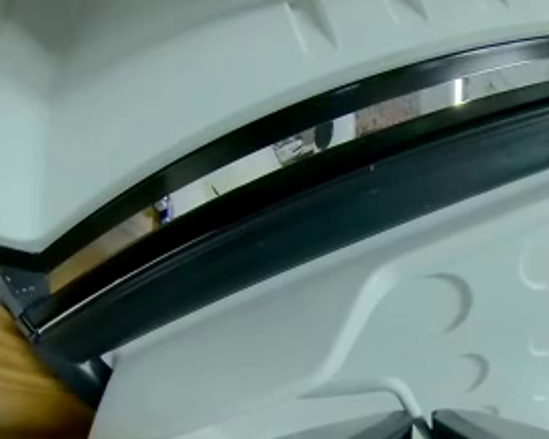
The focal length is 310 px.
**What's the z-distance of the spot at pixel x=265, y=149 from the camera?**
136 mm

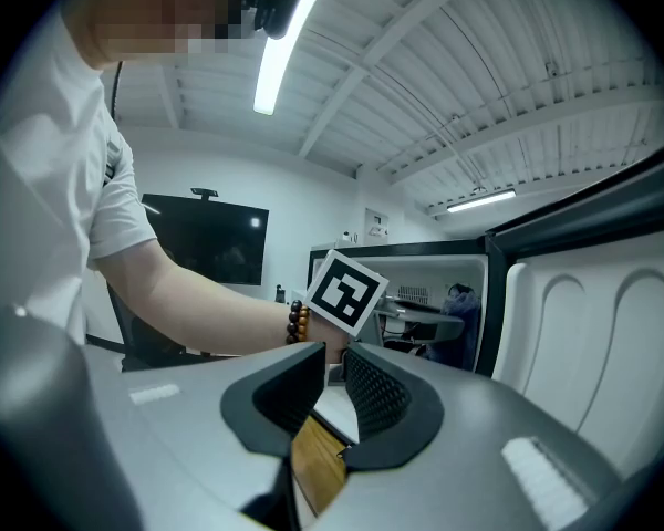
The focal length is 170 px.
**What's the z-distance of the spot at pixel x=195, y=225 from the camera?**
1227 mm

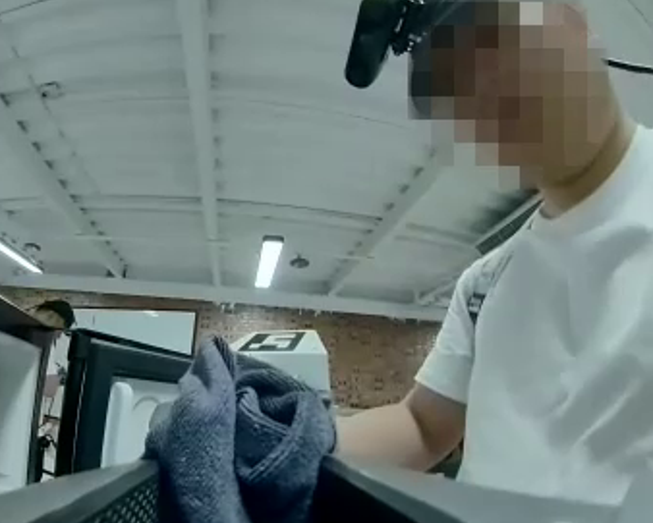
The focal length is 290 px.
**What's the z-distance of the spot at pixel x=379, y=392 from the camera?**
3758 mm

